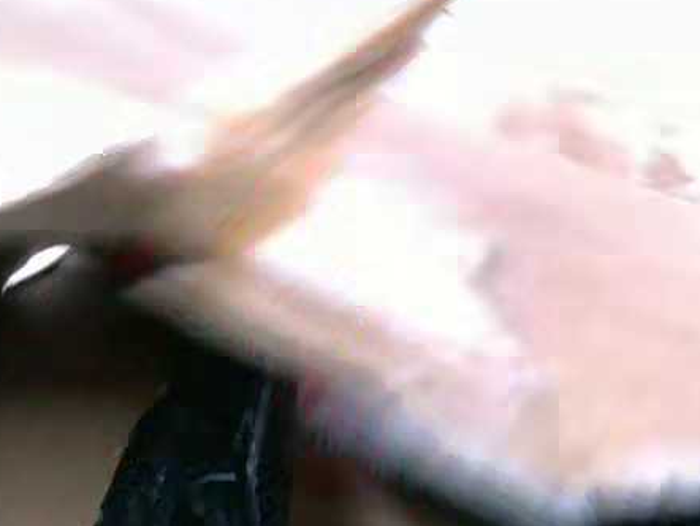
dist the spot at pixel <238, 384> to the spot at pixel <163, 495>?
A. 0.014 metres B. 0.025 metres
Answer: A. 0.014 metres
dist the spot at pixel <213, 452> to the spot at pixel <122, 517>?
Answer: 0.010 metres.
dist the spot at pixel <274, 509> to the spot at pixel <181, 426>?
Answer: 0.015 metres.
